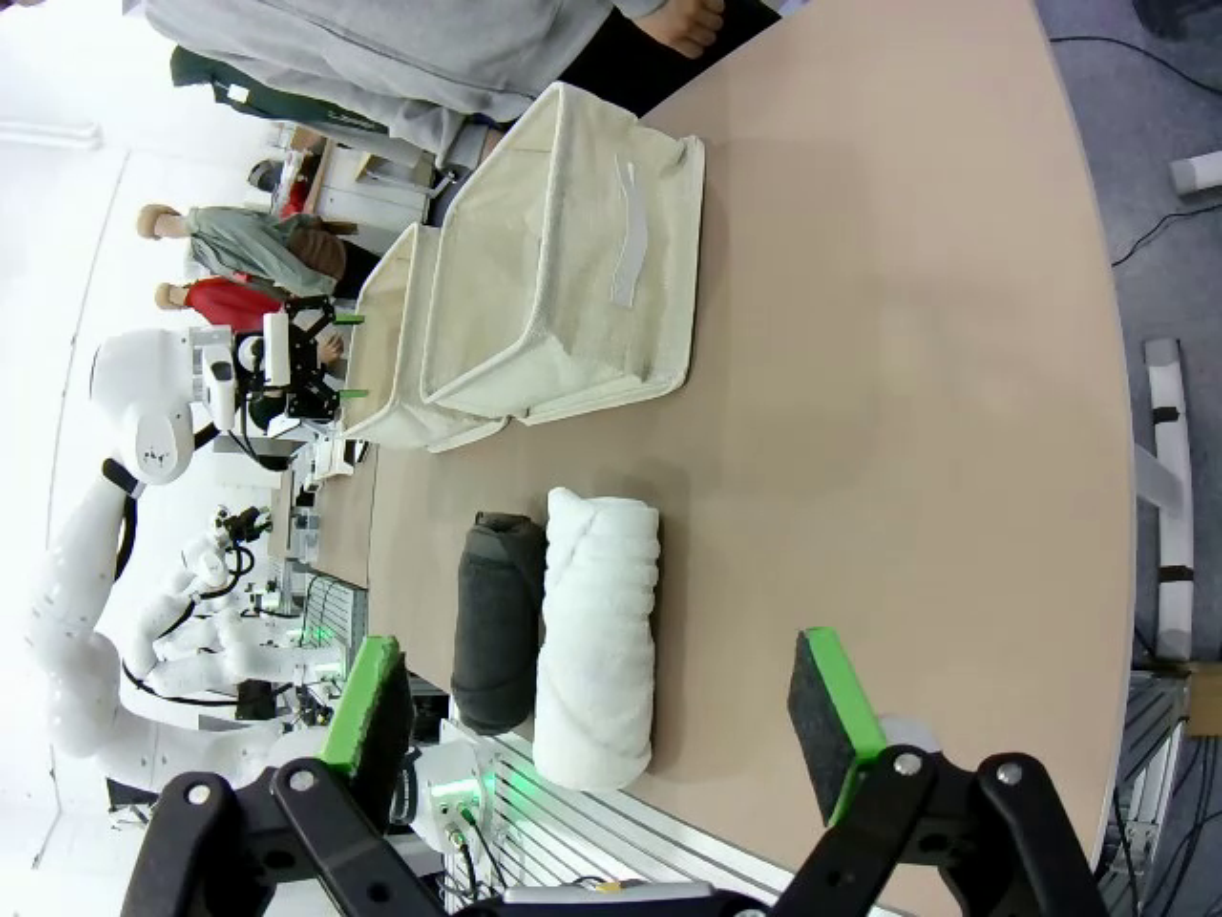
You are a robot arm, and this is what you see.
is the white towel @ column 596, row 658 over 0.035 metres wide Yes.
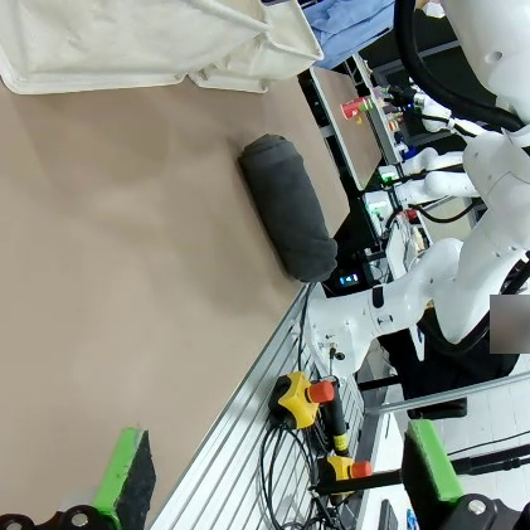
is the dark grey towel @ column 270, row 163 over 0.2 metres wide No.
